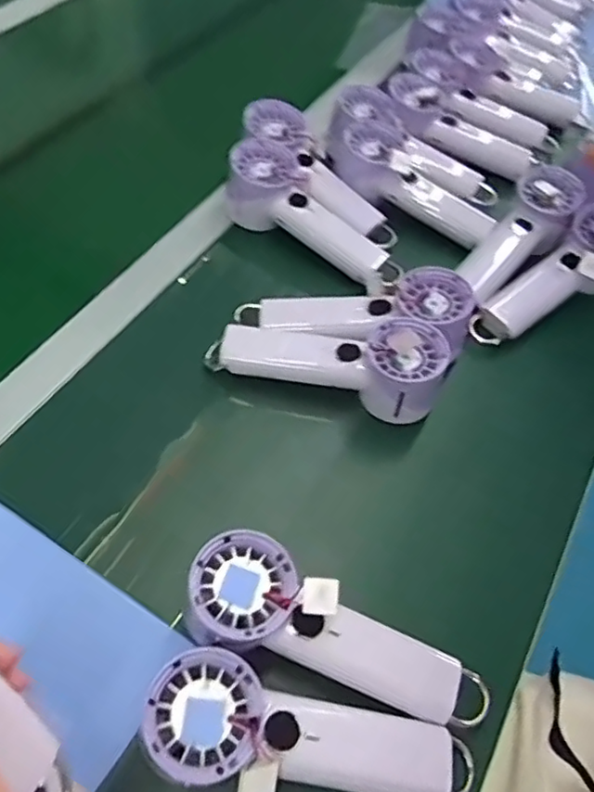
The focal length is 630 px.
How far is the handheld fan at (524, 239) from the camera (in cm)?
62.7
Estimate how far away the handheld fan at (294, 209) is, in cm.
61.0
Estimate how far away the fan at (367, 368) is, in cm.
51.2
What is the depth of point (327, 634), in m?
0.359
